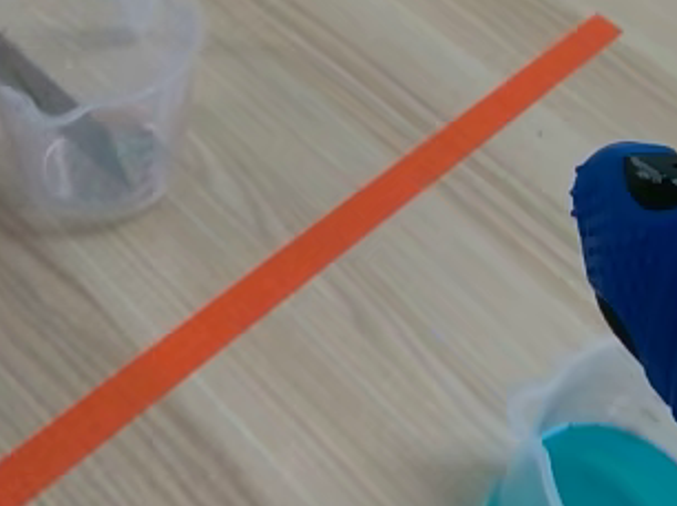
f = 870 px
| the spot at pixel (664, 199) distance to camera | 0.097 meters |
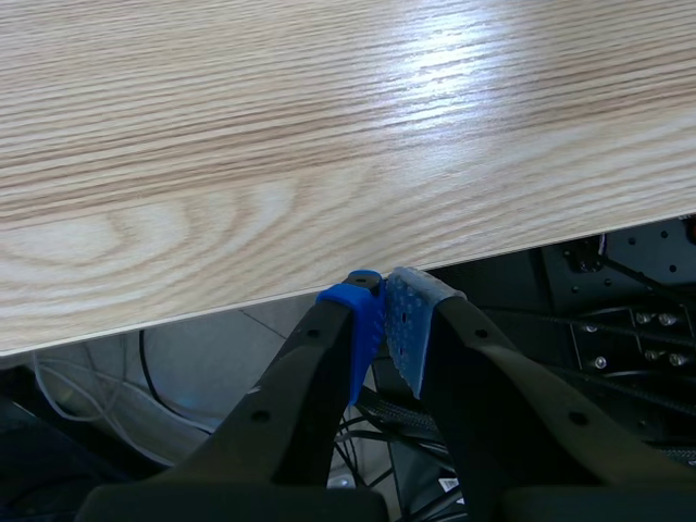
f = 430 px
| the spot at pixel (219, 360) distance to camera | 0.844 meters |
